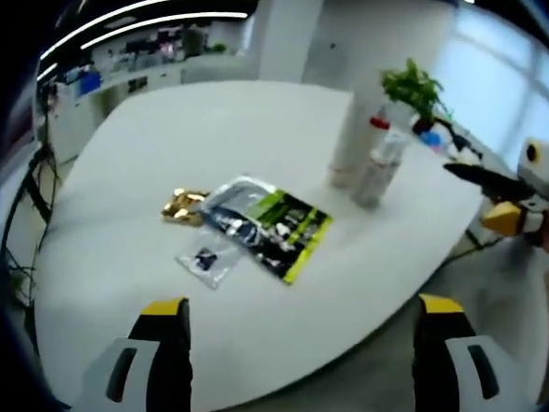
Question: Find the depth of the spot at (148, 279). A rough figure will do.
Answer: about 17 cm

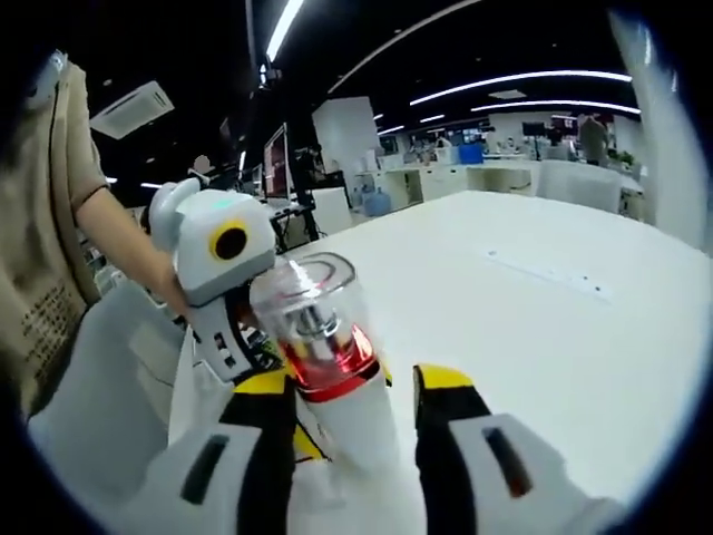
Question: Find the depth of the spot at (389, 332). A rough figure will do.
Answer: about 28 cm

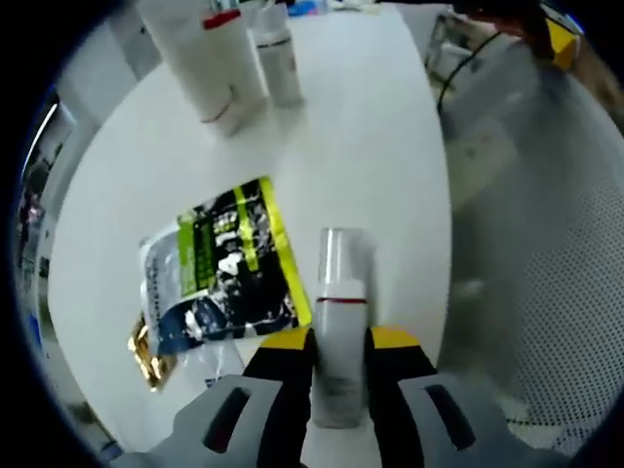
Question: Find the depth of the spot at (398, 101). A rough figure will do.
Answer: about 19 cm

